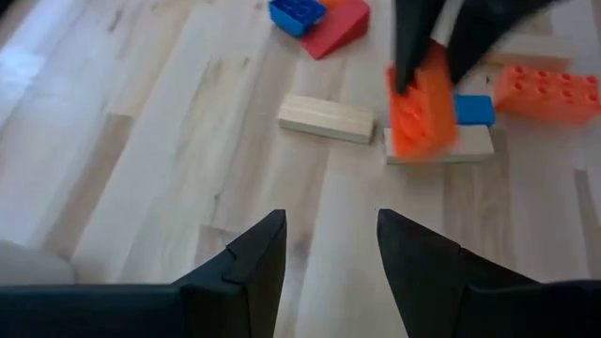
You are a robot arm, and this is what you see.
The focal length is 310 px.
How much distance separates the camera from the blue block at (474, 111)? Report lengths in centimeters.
Roughly 22.9 cm.
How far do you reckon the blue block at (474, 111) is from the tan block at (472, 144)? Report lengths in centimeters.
Somewhere around 2.9 cm.
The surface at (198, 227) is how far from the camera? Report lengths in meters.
0.226 m from the camera.
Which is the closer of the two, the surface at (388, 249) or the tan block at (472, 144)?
The surface at (388, 249), I think.
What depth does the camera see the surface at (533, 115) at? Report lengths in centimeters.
Roughly 23.6 cm from the viewpoint.
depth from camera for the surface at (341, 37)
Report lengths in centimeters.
About 27.4 cm.
